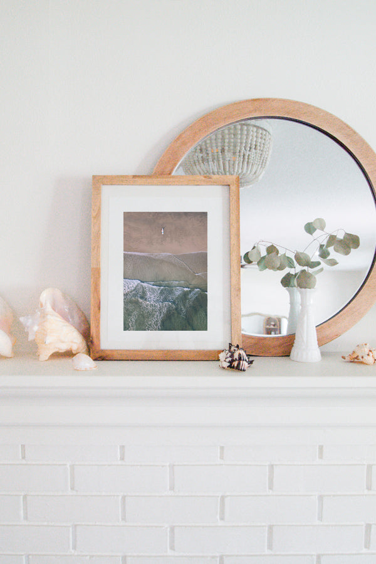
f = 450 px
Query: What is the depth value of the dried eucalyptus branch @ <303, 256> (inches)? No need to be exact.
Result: about 40 inches
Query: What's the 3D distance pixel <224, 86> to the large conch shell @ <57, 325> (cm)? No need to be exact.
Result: about 65 centimeters
